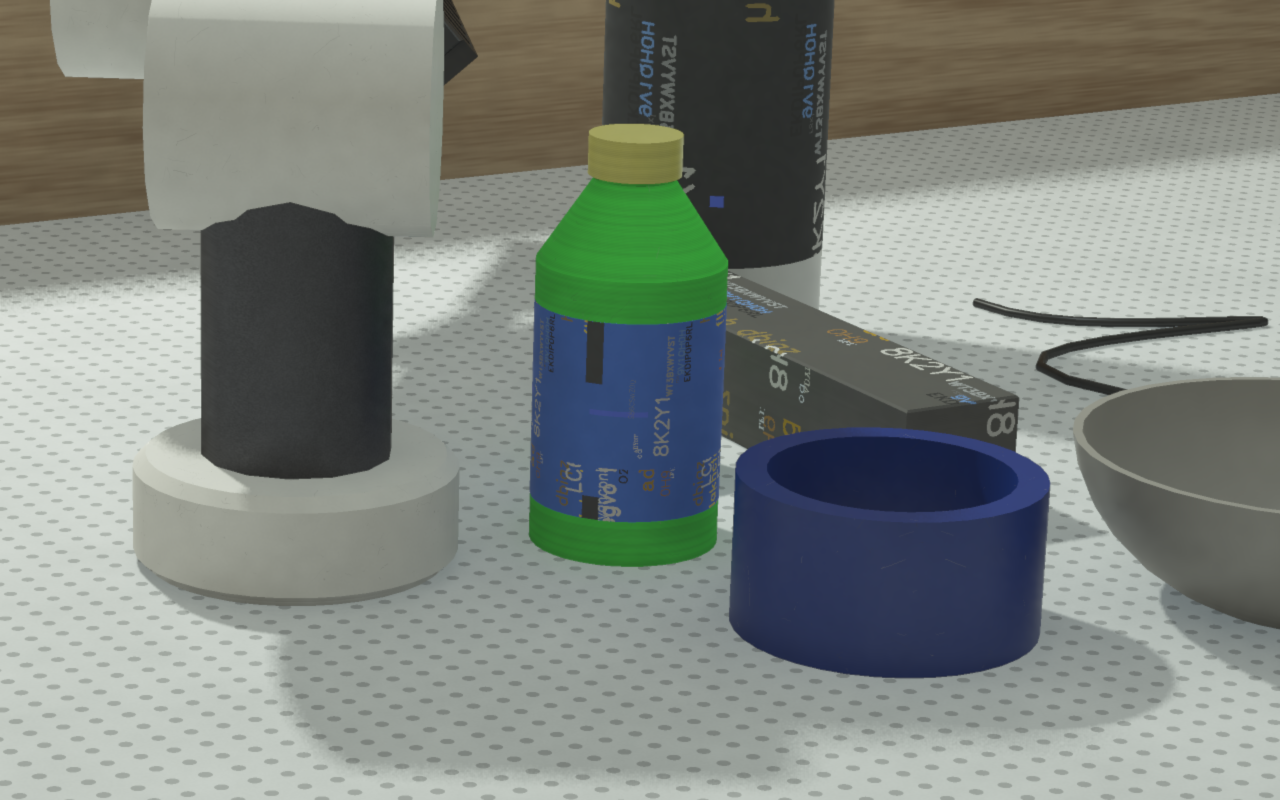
- estimated 3D distance, the bottle near [628, 363] to the spot at [714, 286]: 3.7 cm.
- camera-nearest of the spot at [596, 86] and the bottle near [628, 363]: The bottle near [628, 363].
- the spot at [1201, 219] or the spot at [715, 0] nearer camera: The spot at [715, 0].
- estimated depth of the spot at [147, 773]: 90.8 cm.
- the spot at [15, 582] camera depth: 105.0 cm.
